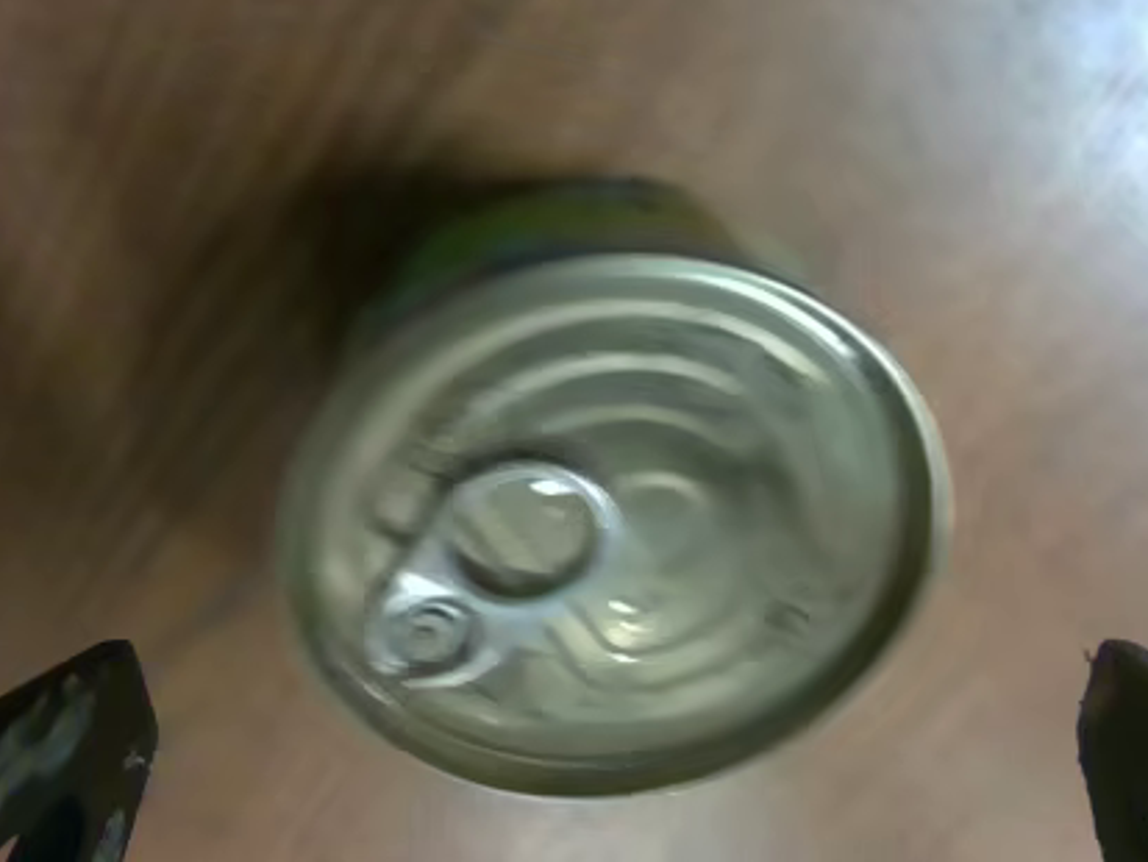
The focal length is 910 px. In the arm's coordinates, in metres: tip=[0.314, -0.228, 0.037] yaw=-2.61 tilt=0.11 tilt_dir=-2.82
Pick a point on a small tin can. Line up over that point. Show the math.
Small tin can: at (615, 510)
Where the gripper would land: (608, 593)
Error right in the image ≈ 0.001 m
Error up in the image ≈ 0.011 m
Image right, in the arm's axes = (cos(yaw), sin(yaw)) = (cos(-2.61), sin(-2.61)) = (-0.862, -0.507)
Image up, in the arm's axes = (-sin(yaw), cos(yaw)) = (0.507, -0.862)
Move = error right × image right + error up × image up = 0.001 × (-0.862, -0.507) + 0.011 × (0.507, -0.862) = (0.005, -0.010) m
Goal = tip + move = (0.314, -0.228) + (0.005, -0.010) = (0.319, -0.238) m
Distance to move = √(0.005² + (-0.010)²) = 0.011 m
Lined up to begin with (within 0.02 m)? 0.011 < 0.02, so yes
